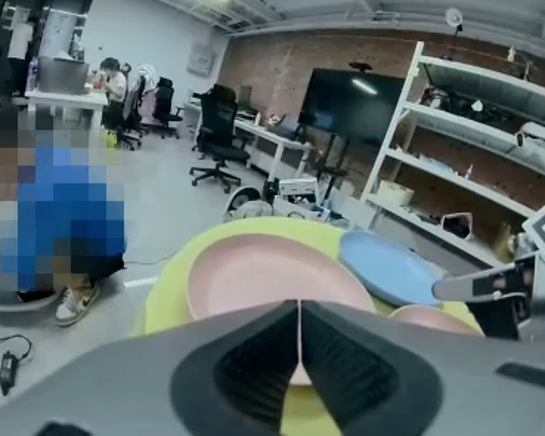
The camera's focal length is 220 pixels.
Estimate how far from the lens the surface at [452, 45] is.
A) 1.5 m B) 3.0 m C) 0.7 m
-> A
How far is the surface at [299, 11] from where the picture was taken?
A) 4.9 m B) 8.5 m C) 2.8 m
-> C
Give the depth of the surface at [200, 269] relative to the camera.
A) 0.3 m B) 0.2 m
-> A
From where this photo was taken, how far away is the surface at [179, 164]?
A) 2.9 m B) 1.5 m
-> A
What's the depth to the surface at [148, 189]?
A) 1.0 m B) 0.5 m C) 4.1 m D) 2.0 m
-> D
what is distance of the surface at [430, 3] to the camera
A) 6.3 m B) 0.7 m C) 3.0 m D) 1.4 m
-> D
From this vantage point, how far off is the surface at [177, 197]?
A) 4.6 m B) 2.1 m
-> B
